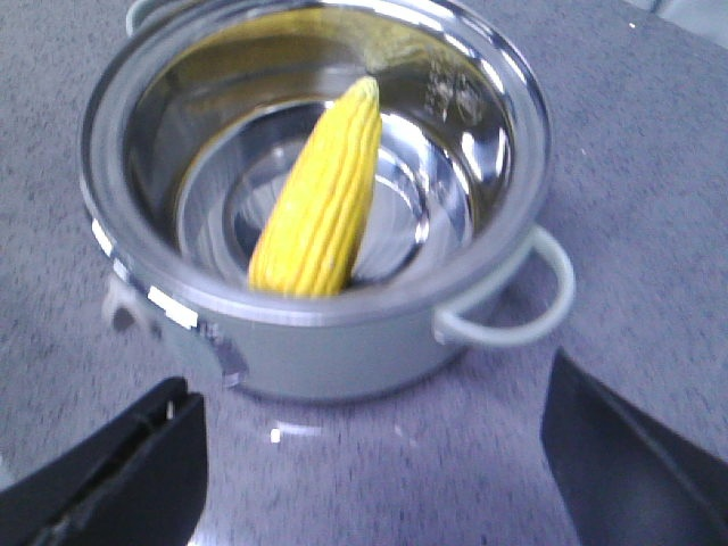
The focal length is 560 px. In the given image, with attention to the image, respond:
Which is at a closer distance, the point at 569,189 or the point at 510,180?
the point at 510,180

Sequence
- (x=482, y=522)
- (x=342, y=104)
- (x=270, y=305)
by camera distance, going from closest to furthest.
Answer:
(x=270, y=305) → (x=482, y=522) → (x=342, y=104)

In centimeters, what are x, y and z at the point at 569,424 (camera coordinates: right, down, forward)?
(3.8, 3.0, 10.3)

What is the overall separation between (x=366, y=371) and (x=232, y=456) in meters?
0.110

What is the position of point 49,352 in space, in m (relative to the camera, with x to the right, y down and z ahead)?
(-0.197, 0.059, 0.358)

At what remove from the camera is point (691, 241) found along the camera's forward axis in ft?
1.374

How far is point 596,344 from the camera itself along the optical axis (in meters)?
0.376

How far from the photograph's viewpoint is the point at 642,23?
0.541 m

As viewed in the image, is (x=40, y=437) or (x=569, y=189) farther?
(x=569, y=189)

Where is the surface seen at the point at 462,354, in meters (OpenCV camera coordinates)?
(0.067, 0.062, 0.368)

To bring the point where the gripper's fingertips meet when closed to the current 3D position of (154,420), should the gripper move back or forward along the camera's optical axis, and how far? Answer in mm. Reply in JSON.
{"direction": "back", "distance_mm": 22}

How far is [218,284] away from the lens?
0.781ft

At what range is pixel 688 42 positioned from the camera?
52.9 cm

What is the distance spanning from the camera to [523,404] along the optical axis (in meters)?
0.354

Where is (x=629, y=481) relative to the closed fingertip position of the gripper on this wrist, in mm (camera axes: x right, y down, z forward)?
(36, 1, -34)

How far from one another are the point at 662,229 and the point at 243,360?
33.1cm

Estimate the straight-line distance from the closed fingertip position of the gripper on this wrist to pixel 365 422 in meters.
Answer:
0.237

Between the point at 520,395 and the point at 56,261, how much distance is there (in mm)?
325

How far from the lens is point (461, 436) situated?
34.2cm

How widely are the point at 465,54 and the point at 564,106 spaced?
19.2 cm

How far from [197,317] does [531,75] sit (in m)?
0.217

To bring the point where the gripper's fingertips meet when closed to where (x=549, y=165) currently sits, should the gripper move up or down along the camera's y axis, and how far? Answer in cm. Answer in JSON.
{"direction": "up", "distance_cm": 7.8}

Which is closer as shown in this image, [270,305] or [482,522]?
[270,305]

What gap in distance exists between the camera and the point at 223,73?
1.130 feet

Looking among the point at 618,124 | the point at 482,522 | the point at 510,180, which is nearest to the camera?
the point at 510,180

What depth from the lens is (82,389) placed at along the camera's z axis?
34.7 centimetres

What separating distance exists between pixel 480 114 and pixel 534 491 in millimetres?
222
